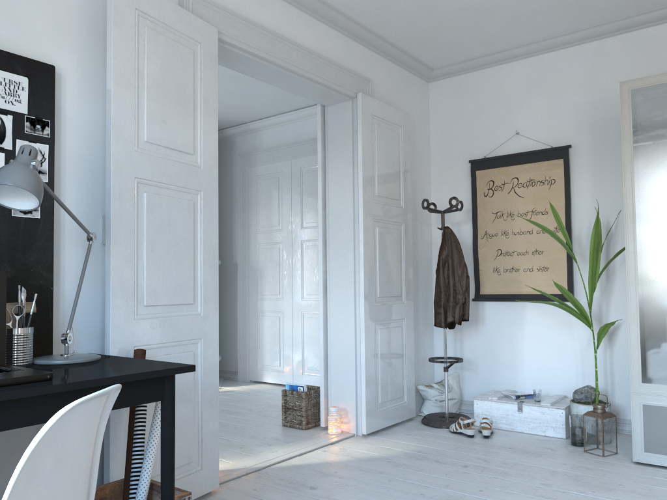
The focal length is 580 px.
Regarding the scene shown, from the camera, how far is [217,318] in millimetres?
2901

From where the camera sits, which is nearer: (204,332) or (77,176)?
(77,176)

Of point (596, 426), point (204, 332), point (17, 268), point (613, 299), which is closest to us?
point (17, 268)

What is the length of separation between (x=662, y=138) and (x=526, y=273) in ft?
8.86

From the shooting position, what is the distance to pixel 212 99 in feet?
9.58

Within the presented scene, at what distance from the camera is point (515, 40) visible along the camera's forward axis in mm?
4276

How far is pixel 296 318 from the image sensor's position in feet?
19.2

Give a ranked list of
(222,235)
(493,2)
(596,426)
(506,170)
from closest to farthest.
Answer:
(596,426), (493,2), (506,170), (222,235)

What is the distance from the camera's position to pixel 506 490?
2.84m

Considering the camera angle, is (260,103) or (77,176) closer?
(77,176)

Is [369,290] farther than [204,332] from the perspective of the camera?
Yes

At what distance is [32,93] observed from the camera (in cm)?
223

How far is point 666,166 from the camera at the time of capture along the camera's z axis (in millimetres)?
5957

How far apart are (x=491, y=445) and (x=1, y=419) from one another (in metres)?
2.94

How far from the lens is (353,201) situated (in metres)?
4.01

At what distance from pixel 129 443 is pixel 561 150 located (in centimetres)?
350

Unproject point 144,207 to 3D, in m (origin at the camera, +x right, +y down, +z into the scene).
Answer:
(-0.82, -0.23, 2.51)

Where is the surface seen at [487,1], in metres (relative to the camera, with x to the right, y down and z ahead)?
(0.98, -1.65, 3.68)

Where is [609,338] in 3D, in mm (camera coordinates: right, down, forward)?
(1919, 540, 4017)

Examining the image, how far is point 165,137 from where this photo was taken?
262cm

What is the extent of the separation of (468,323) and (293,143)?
2.60 metres

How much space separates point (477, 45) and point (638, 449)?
2970 millimetres

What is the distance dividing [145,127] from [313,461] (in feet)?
6.77
